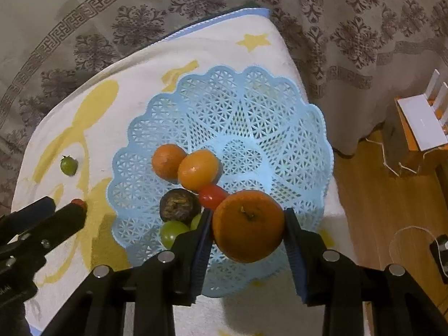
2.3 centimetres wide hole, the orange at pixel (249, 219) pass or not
no

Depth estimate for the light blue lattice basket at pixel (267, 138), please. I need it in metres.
approx. 0.226 metres

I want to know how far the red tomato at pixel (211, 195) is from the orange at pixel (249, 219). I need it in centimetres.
approx. 10.1 centimetres

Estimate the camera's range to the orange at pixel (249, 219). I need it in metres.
approx. 0.101 metres

